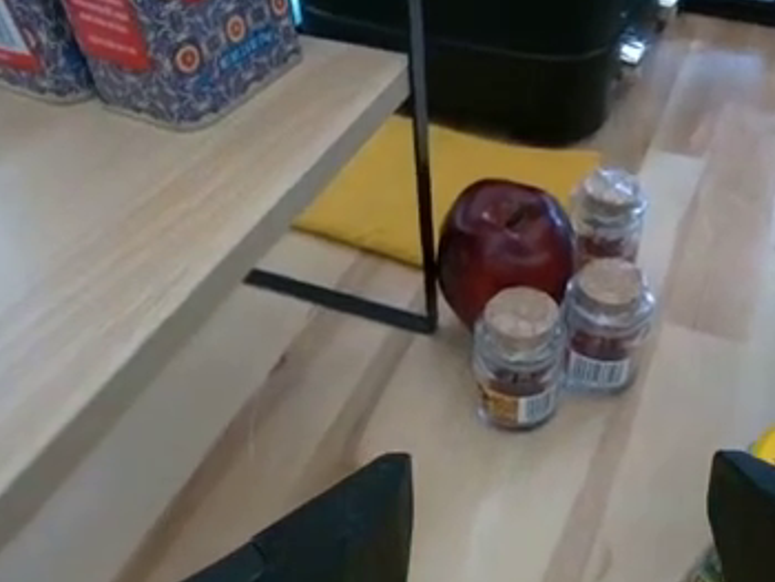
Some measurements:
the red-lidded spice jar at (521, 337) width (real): 4 centimetres
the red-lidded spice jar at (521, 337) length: 6 centimetres
